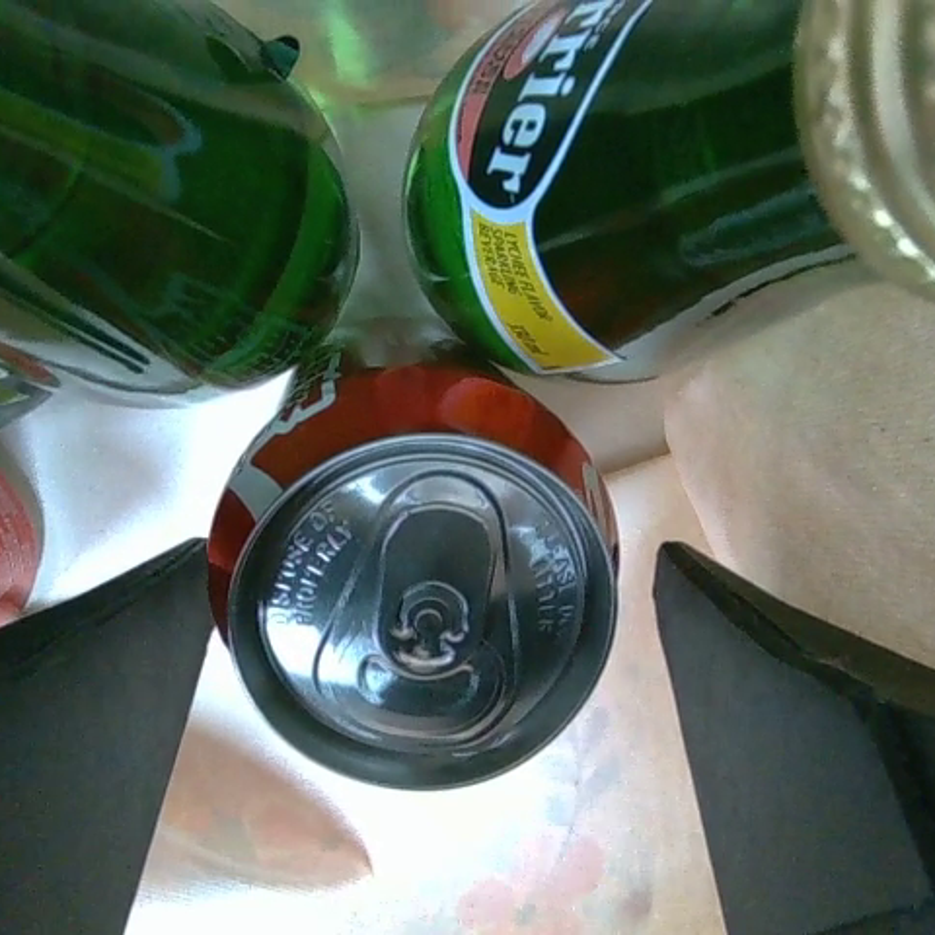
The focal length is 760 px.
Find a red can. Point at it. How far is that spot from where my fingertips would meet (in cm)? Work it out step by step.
Where the fingertips would meet: pixel (434, 562), depth ≈ 14.9 cm
Red can: pixel (415, 534), depth ≈ 10.1 cm
Forward = object depth - fingertip depth = 10.1 - 14.9 = -4.8 cm
Right of the fingertips ≈ 0.0 cm
Down from the fingertips ≈ -1.0 cm
Distance = √(forward² + right² + down²) = √((-4.8)² + 0.0² + (-1.0)²) = 4.9 cm
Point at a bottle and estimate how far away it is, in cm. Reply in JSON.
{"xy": [604, 186], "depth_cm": 8.1}
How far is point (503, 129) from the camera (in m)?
0.095
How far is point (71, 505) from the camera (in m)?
0.206
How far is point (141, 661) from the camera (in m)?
0.114
